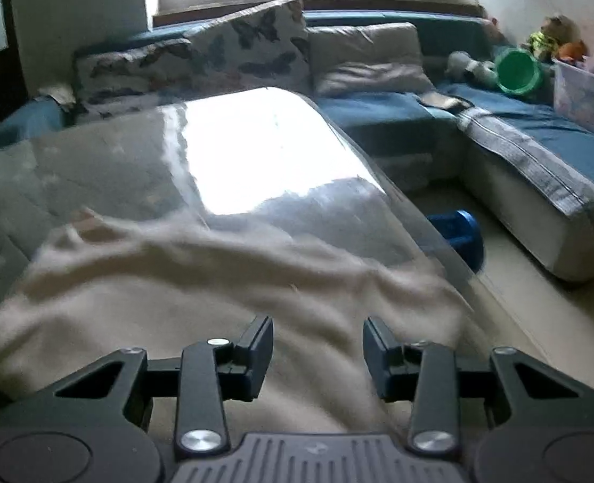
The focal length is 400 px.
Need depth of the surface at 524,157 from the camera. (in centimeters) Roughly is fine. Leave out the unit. 117
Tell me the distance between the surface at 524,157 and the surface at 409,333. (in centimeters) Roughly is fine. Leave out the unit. 127
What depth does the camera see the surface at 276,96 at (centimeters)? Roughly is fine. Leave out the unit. 60
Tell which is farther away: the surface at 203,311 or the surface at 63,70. surface at 63,70
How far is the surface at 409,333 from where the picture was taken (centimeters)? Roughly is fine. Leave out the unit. 18
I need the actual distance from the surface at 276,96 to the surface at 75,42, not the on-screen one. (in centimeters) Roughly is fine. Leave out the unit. 179
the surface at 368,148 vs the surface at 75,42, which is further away surface at 75,42
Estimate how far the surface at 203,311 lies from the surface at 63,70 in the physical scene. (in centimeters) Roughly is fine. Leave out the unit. 217
